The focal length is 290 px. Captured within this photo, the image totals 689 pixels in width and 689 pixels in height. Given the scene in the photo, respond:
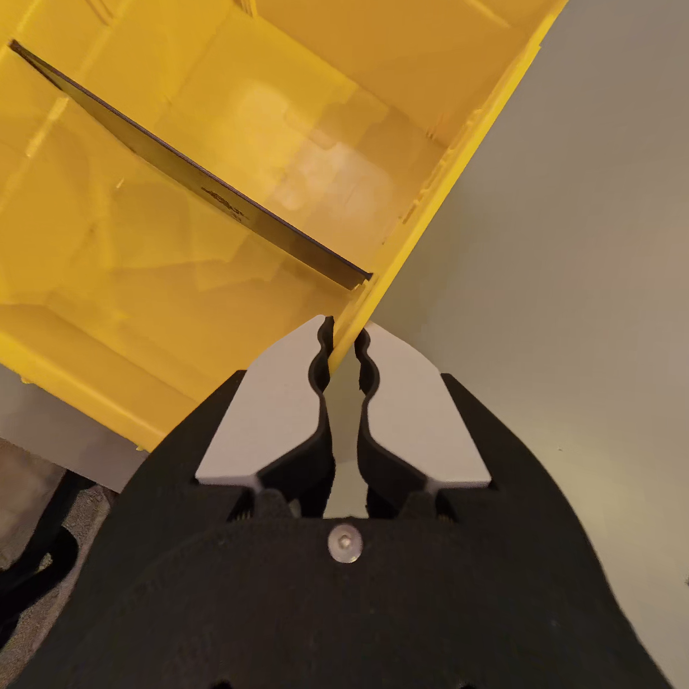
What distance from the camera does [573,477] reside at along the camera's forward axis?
219 mm

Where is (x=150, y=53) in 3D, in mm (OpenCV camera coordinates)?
(-120, -180, 178)

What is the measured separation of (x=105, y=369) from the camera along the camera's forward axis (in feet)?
0.619

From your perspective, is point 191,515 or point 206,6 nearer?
point 191,515

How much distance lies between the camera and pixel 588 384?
0.718ft

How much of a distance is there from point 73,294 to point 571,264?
36.7 centimetres

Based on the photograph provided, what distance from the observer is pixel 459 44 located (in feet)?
0.503

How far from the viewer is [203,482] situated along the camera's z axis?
62mm

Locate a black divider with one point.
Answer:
[223,197]

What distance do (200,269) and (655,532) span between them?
1.290ft

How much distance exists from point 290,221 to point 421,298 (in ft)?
0.368

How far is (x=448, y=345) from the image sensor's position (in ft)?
0.718

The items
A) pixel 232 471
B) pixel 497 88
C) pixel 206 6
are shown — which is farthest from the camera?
pixel 206 6

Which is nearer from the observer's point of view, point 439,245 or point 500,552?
point 500,552

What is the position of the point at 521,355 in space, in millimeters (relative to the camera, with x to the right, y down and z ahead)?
(134, 9, 219)

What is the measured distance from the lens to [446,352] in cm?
21.9

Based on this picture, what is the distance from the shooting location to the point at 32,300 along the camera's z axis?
199mm
